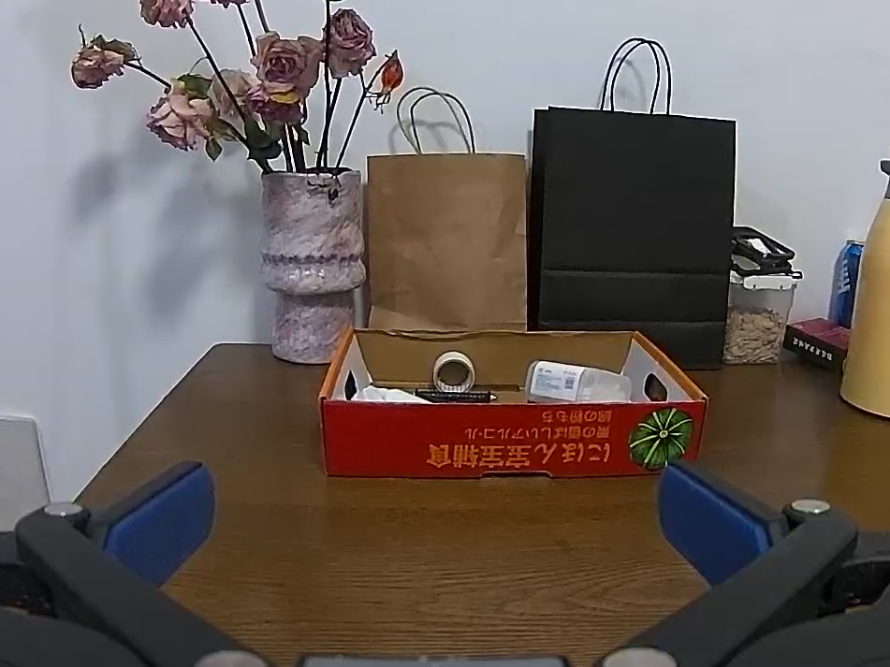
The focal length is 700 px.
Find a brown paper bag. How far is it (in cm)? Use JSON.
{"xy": [444, 216], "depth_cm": 88.2}
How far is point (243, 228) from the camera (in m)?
0.944
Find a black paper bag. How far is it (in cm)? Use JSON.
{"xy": [631, 195], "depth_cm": 83.2}
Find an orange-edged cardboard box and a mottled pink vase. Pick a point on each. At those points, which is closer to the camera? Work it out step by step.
Orange-edged cardboard box: at (506, 436), depth ~ 56.3 cm
Mottled pink vase: at (313, 229), depth ~ 81.7 cm
Compare the depths: 56.3 < 81.7
Closer to the camera: orange-edged cardboard box
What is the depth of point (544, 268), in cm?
84.7
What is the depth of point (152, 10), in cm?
70.7
